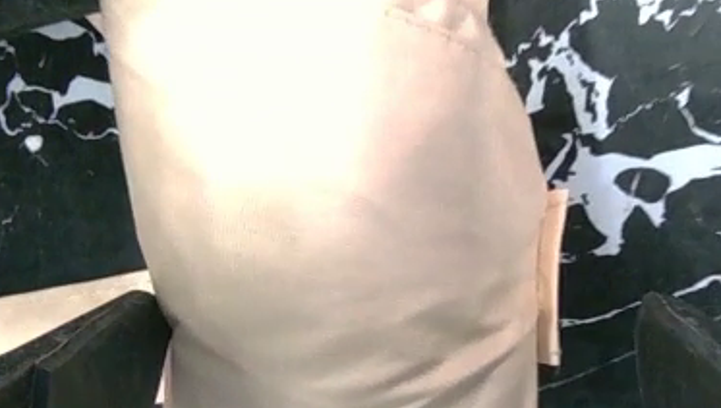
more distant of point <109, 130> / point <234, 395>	point <109, 130>
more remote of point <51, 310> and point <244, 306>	point <51, 310>
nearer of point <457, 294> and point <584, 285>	point <457, 294>
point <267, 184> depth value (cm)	11.8
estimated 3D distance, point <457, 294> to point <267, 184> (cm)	3.2
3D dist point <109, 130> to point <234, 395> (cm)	8.8
